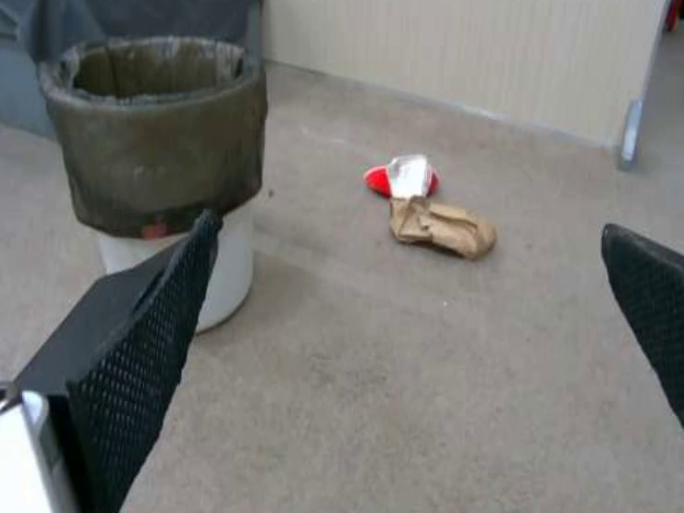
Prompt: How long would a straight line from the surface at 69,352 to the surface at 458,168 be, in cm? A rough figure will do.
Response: 109

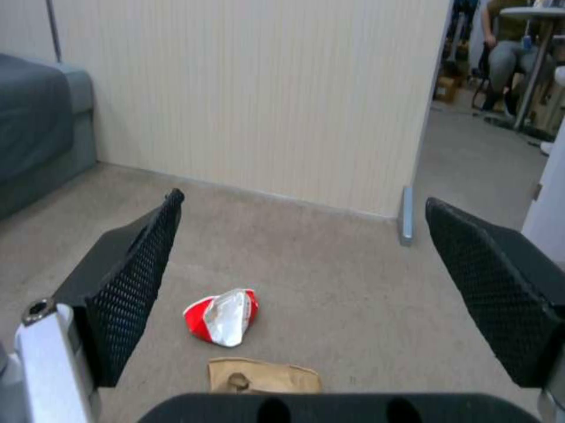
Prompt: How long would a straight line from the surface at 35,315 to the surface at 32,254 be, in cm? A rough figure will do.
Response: 90

